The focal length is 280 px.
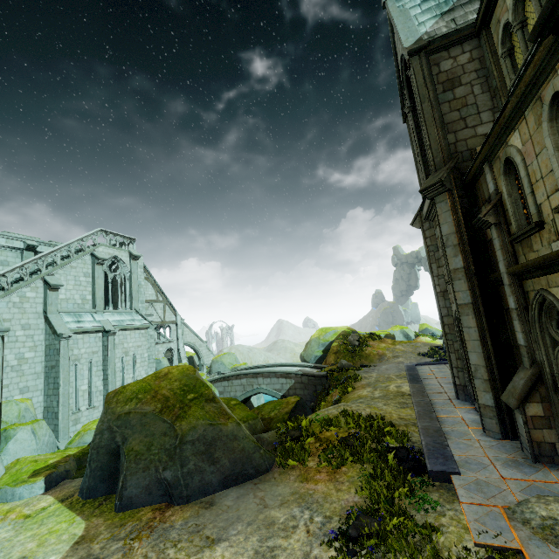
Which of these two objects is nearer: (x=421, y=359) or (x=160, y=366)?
(x=421, y=359)

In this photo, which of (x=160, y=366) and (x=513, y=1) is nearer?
(x=513, y=1)

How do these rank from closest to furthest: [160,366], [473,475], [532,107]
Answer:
[532,107], [473,475], [160,366]

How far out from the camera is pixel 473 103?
400 inches

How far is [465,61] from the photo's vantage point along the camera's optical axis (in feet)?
34.1

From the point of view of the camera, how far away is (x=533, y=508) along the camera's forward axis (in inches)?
213

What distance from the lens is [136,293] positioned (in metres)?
24.1

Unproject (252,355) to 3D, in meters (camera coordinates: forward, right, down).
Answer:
(66.38, -6.33, 17.94)

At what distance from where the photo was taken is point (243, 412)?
1201 centimetres

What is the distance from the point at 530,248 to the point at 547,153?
7.61 feet

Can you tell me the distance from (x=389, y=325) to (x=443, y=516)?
77.3 m

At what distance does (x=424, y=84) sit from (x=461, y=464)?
12.9 metres

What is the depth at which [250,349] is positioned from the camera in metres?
67.6

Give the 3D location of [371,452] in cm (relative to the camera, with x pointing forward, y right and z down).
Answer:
(847, 279, 523)

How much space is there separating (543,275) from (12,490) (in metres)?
16.5

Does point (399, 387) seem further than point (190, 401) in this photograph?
Yes

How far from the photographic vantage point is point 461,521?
5477 millimetres

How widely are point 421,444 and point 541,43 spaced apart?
1040 centimetres

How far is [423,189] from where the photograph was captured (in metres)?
10.1

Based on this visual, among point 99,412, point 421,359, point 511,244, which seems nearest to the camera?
point 511,244

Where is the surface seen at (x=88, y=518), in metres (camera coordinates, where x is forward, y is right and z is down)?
(7.67, -5.24, 6.55)

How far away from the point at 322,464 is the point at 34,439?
12515 millimetres

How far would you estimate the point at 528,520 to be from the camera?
522cm
